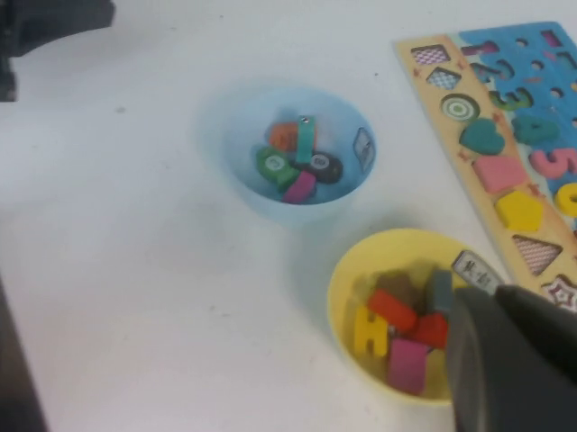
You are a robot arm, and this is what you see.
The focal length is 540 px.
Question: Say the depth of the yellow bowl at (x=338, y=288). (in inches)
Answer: The camera is 14.9 in from the yellow bowl at (x=338, y=288).

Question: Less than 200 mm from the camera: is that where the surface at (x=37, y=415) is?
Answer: No

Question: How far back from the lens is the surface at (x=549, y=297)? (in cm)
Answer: About 40.7 cm from the camera.

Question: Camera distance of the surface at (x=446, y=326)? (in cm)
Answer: Looks like 36.7 cm.

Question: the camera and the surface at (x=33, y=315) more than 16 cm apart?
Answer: Yes

